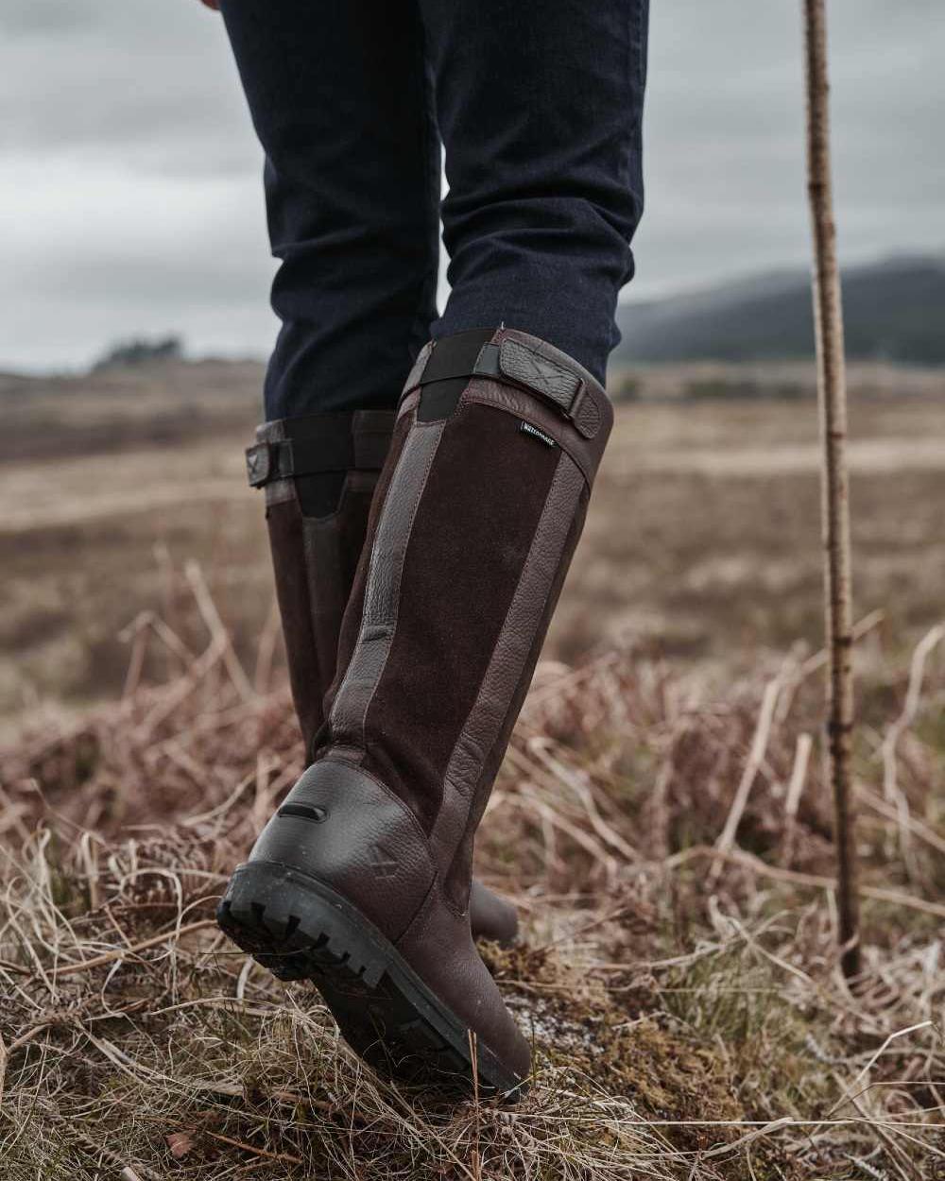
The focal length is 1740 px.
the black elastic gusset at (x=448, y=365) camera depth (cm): 106.3
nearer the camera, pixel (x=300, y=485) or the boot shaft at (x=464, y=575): boot shaft at (x=464, y=575)
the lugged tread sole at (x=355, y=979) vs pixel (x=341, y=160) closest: lugged tread sole at (x=355, y=979)
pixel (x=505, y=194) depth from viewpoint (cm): 105.7
